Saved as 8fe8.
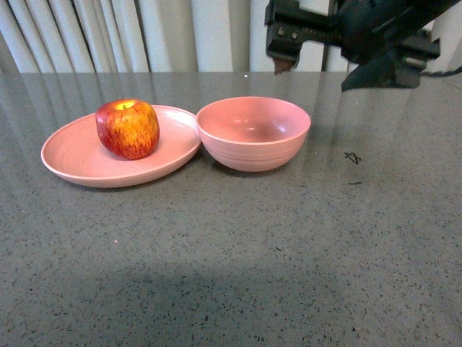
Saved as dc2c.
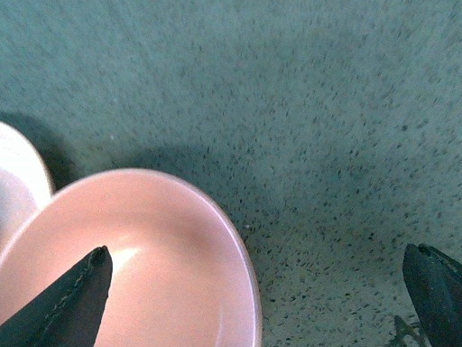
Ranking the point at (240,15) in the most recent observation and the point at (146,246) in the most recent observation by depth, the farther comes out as the point at (240,15) in the most recent observation.
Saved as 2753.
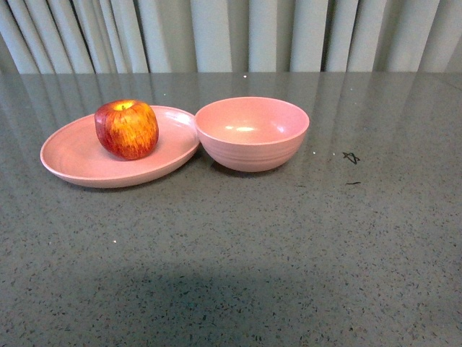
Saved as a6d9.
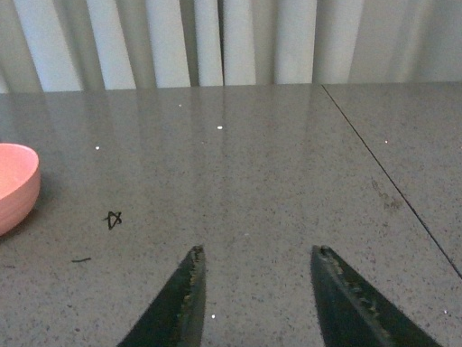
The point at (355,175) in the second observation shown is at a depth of 21 cm.
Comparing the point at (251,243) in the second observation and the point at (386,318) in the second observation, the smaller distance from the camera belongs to the point at (386,318) in the second observation.
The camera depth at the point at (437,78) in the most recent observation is 73 cm.
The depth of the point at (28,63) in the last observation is 69 cm.
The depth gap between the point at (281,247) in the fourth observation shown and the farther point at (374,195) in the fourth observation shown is 7 cm.
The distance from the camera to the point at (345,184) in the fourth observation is 41 cm.
